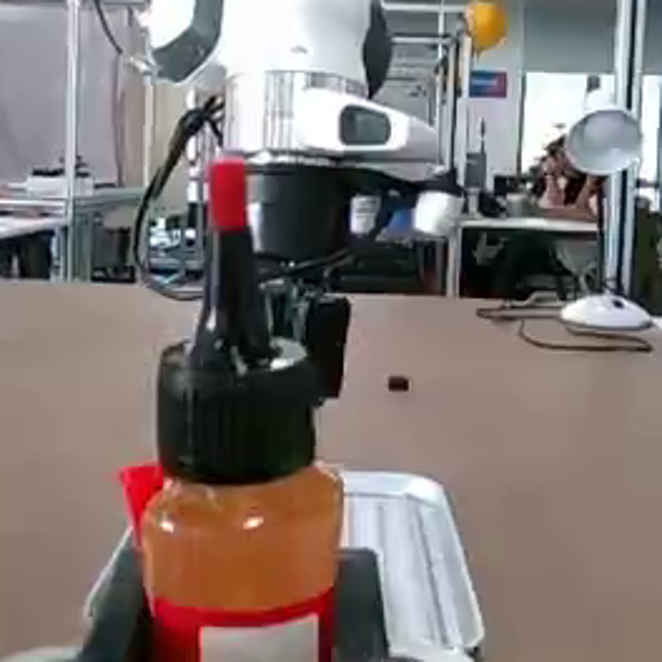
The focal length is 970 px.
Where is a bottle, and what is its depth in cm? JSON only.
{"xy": [239, 532], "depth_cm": 12.1}
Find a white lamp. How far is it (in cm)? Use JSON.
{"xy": [608, 134], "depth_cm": 140.7}
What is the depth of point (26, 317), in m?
1.362
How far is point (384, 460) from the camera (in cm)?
77.9
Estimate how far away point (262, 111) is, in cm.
56.6
